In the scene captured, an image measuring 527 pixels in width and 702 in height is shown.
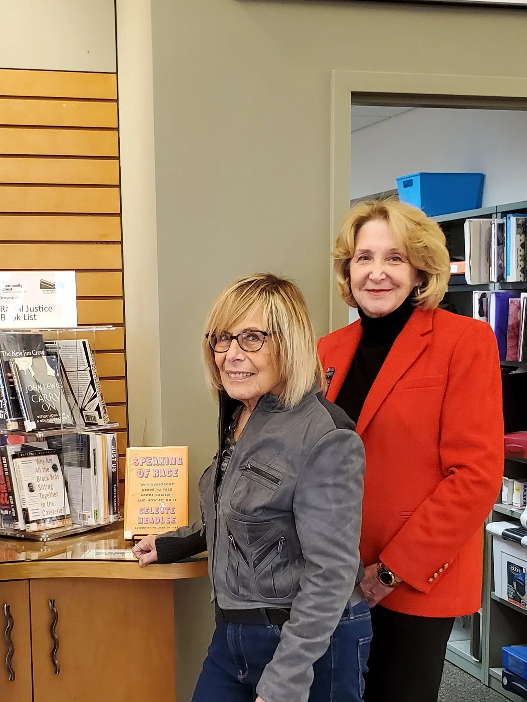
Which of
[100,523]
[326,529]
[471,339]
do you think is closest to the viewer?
[326,529]

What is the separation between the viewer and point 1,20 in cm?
295

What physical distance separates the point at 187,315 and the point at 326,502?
3.20 feet

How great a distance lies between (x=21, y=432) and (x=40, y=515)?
237 mm

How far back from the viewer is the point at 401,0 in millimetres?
2869

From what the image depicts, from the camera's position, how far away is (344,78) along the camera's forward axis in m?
2.81

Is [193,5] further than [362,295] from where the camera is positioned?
Yes

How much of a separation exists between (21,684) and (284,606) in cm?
87

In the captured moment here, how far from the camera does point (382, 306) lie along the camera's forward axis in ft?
7.22

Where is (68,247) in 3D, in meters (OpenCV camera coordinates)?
(-0.62, -0.33, 3.01)

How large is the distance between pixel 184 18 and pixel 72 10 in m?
0.55

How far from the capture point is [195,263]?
8.73 ft

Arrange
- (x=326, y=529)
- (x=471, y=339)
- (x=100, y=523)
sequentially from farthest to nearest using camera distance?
(x=100, y=523), (x=471, y=339), (x=326, y=529)

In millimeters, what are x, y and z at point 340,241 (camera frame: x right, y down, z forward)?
(176, -250, 2255)

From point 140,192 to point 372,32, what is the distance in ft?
2.63

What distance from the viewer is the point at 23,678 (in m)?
2.32

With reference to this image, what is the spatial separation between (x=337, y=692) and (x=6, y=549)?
3.14 feet

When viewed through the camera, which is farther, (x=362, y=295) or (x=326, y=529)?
(x=362, y=295)

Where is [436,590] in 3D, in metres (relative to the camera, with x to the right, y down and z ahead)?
(0.39, 0.54, 2.10)

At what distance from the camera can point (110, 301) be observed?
3047 mm

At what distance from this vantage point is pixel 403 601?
83.1 inches

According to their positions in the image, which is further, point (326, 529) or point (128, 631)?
point (128, 631)

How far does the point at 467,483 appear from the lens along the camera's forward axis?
207 cm
